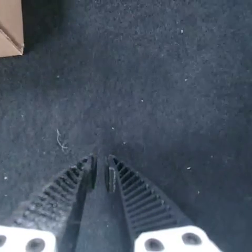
[request] Which sits further from the lens, the surface at <211, 52> or the surface at <153, 242>?
[reply] the surface at <211, 52>
[request] Is it more than 3 in from the camera to the surface at <245, 112>? Reply YES or NO.
[reply] YES
[request] Depth estimate for the surface at <188, 158>, please. [inches]
[reply] 6.1 in
[request] Could you tell me how far apart the surface at <176, 128> and the surface at <245, 112> really are, in inches?
[reply] 1.8 in
[request] what is distance of the surface at <93, 36> to the camera
[inches]
[reply] 6.4 in
